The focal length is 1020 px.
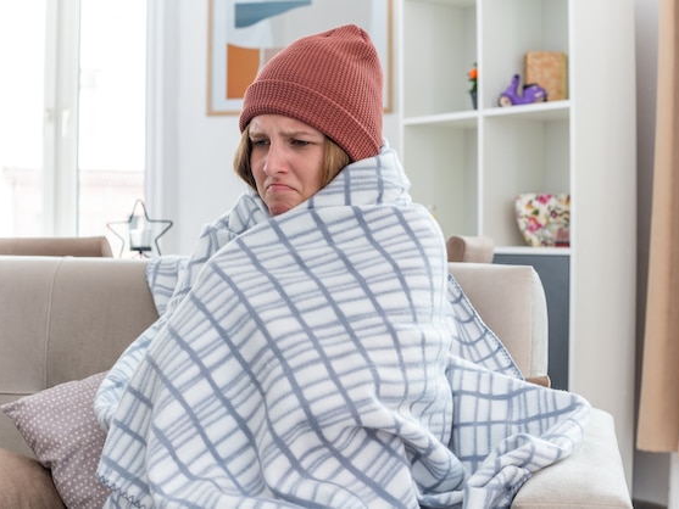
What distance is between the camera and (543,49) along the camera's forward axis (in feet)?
12.5

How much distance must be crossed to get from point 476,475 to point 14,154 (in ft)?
13.0

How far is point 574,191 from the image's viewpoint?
3273 mm

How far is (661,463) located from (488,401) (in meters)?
2.04

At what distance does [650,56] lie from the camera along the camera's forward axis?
141 inches

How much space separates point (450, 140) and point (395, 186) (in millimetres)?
2289

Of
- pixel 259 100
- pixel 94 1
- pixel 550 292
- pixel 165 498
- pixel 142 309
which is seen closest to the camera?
pixel 165 498

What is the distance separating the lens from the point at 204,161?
4.60m

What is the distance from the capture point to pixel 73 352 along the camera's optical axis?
2.15 m

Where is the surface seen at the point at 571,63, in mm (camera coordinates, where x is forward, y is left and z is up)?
(3296, -751, 619)

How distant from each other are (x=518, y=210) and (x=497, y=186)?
5.2 inches

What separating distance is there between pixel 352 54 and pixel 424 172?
2126 mm

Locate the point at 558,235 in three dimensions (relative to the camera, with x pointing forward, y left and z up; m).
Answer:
(3.47, -0.75, 0.06)

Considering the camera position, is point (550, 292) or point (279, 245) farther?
point (550, 292)

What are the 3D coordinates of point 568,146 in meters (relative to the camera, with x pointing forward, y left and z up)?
(3.70, -0.84, 0.39)

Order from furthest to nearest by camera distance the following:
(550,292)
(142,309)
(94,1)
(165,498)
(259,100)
(94,1) > (550,292) > (142,309) > (259,100) > (165,498)

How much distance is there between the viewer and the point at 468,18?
4.11 m

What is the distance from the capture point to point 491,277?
2.07 m

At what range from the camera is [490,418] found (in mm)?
1745

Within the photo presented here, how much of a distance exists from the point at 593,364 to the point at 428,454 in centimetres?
189

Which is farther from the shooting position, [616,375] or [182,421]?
[616,375]

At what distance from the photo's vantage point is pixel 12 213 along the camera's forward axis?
4974 mm

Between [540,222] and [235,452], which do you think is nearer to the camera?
[235,452]
